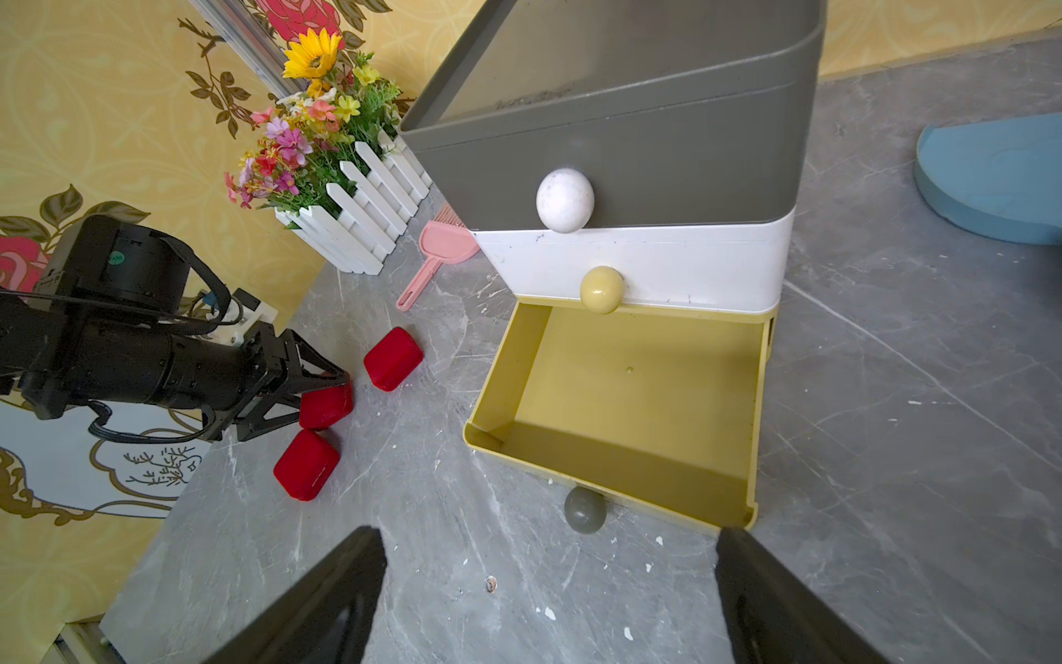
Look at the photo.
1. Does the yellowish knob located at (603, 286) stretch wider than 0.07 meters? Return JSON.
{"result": false}
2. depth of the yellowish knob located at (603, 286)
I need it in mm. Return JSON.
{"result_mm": 232}
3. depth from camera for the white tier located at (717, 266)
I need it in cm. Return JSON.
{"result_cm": 20.3}
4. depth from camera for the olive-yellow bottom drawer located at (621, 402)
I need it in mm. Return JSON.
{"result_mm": 308}
